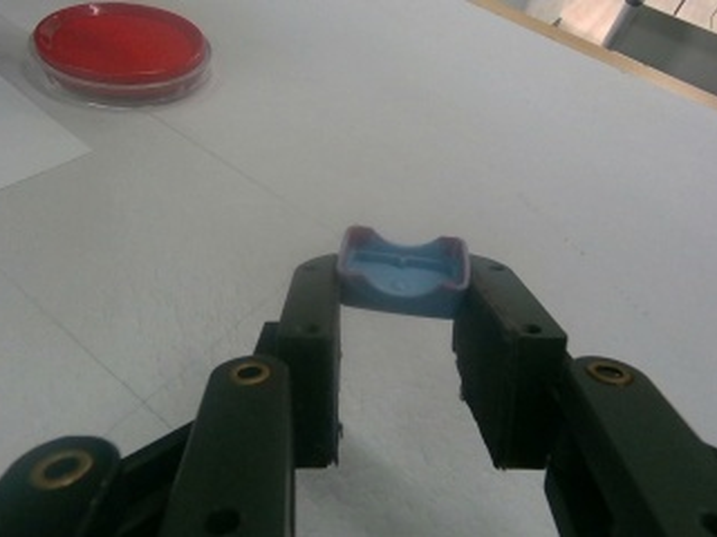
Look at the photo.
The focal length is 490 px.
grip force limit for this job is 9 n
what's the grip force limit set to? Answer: 9 n
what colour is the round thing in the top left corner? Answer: red, with a clear rim
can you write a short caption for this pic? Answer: a robot gripper holds a small plastic piece above a pale tabletop.
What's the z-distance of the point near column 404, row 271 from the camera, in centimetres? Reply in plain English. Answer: Approximately 8.5 cm.
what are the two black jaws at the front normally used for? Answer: gripping and holding things
